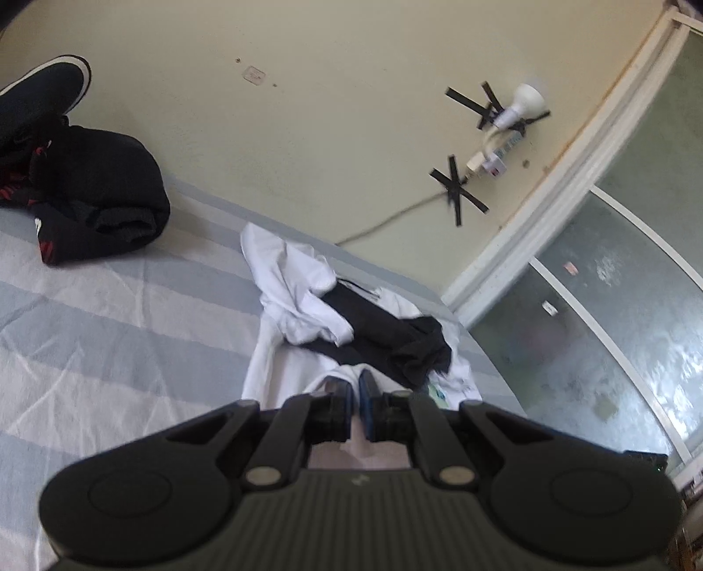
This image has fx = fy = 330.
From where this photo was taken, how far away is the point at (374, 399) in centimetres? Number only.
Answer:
10.9
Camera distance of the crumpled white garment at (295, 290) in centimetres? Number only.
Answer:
37.3
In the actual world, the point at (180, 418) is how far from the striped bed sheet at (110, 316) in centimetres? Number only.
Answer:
10.6
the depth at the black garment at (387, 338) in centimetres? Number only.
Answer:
41.0
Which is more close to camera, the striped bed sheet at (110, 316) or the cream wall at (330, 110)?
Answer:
striped bed sheet
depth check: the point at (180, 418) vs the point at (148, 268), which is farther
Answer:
point at (148, 268)
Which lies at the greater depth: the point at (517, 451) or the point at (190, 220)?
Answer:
point at (190, 220)
